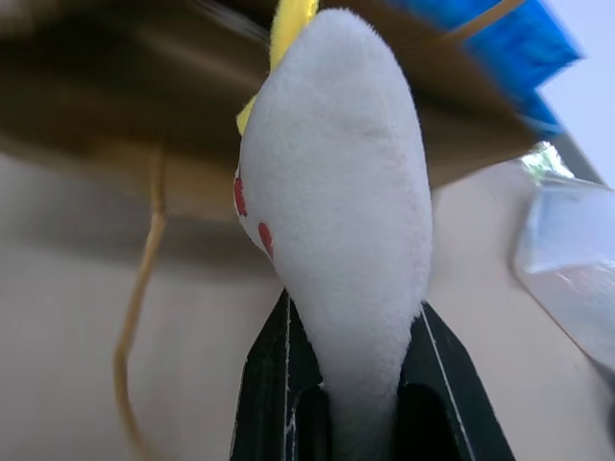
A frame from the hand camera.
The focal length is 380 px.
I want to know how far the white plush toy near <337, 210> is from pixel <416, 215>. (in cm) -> Roughly 1.4 cm.
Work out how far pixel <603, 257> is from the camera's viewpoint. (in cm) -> 33.0 cm.
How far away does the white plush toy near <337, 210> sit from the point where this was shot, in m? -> About 0.059 m from the camera.
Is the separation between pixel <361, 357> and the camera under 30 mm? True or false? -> False
